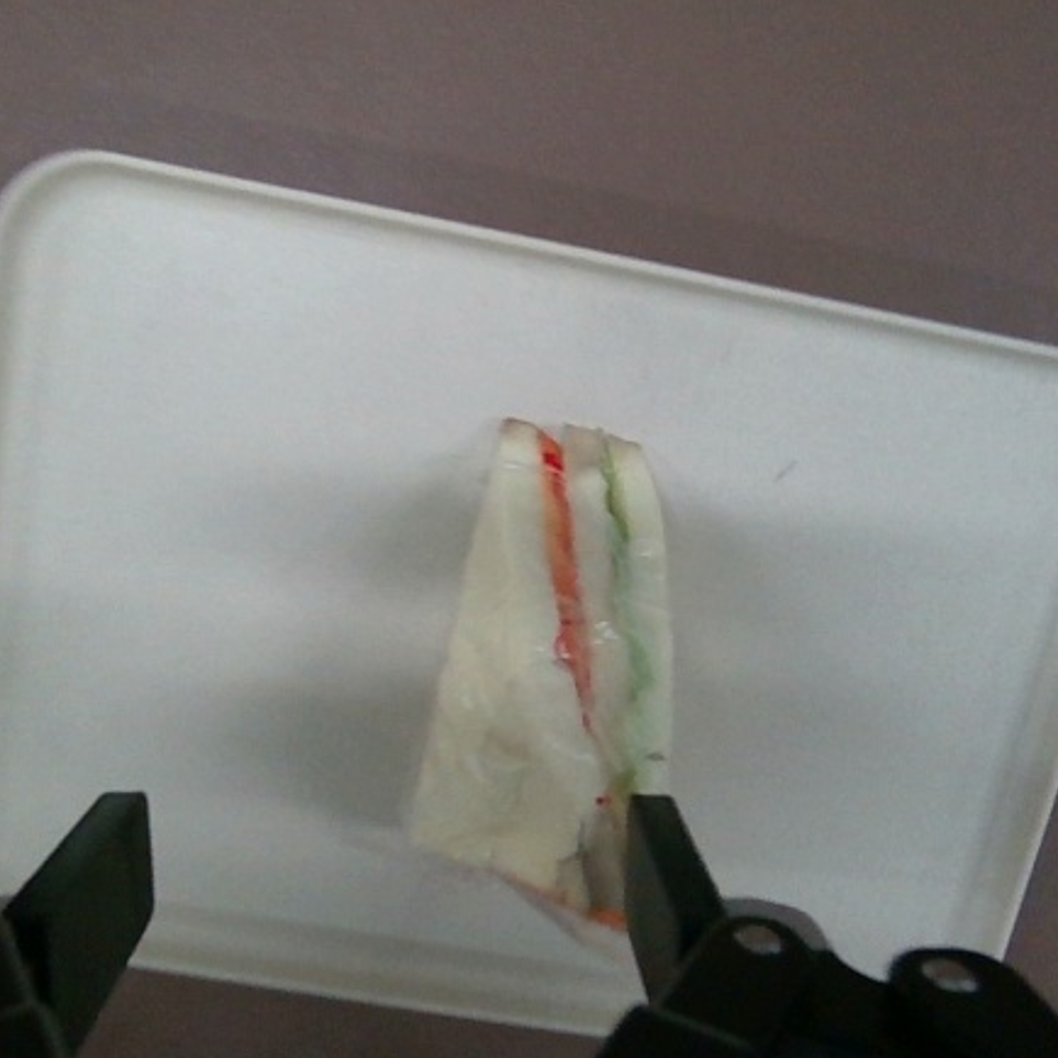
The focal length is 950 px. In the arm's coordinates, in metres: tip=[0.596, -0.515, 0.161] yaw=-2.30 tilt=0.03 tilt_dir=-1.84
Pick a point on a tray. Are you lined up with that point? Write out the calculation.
Tray: pixel (244, 386)
Where the gripper would land: (413, 600)
Gap right in the image ~ -0.052 m
Gap up in the image ~ 0.072 m
Image right, in the arm's axes = (cos(yaw), sin(yaw)) = (cos(-2.30), sin(-2.30)) = (-0.666, -0.746)
Image up, in the arm's axes = (-sin(yaw), cos(yaw)) = (0.746, -0.666)
Move = gap right * image right + gap up * image up = -0.052 * (-0.666, -0.746) + 0.072 * (0.746, -0.666) = (0.088, -0.009) m
Target = tip + move = (0.596, -0.515) + (0.088, -0.009) = (0.684, -0.524) m
Length of the move = sqrt(0.088**2 + (-0.009)**2) = 0.088 m
Lined up (within 0.02 m)? 0.088 >= 0.02, so no
